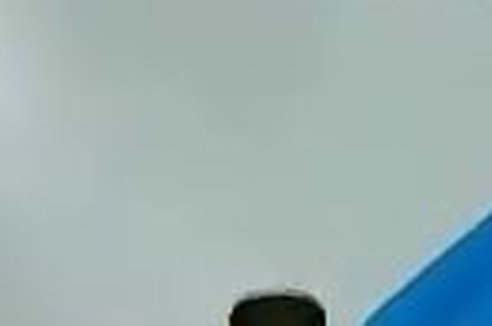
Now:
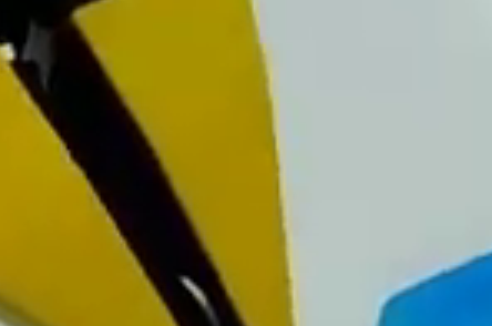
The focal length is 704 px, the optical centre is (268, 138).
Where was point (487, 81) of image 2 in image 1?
[406, 50]
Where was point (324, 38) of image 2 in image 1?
[232, 56]
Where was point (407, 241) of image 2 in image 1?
[369, 242]
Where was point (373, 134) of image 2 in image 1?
[307, 141]
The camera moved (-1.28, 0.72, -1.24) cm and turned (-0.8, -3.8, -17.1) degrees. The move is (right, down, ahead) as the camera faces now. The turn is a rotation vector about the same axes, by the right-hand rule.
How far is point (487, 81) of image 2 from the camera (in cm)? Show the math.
In image 1: (406, 50)
Lens distortion: too large to triangulate
Estimated depth ≈ 41.0 cm
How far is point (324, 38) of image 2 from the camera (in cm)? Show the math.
In image 1: (232, 56)
Lens distortion: small
Without the rotation = (232, 56) rotated by (0.8, 3.8, 17.1) degrees = (305, 46)
Shift in x = 305 - 324 = -19 px
Pixels from centre = 305 - 268 = 37 px
Depth = (focal length × move right - pixels from centre × move ahead) / shift = (704 × (-1.28) - 37 × (-1.24)) / (-19) = (-901.12 - (-45.88)) / (-19) = -855.24 / (-19) = 45.0 cm
